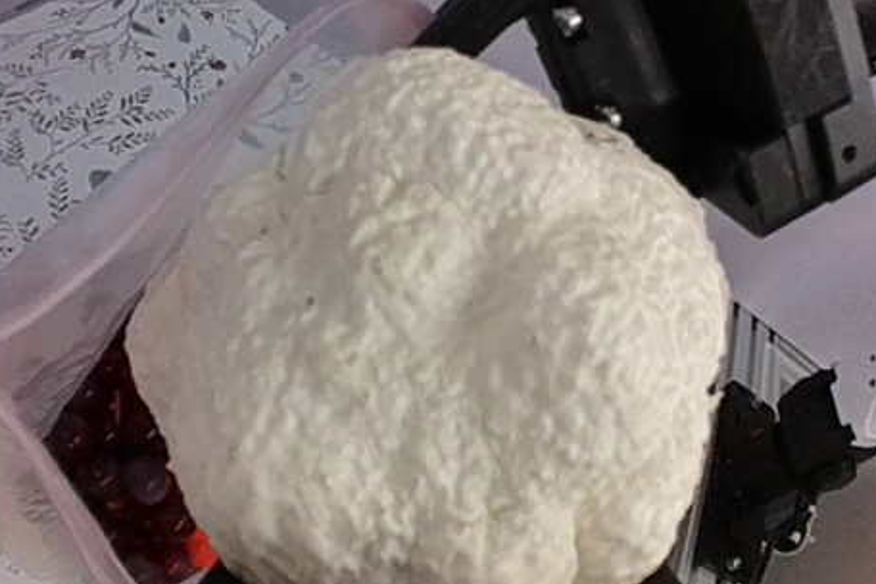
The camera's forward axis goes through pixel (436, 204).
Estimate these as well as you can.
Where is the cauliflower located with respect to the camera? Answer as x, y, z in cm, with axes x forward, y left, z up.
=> (6.6, 0.1, -1.5)
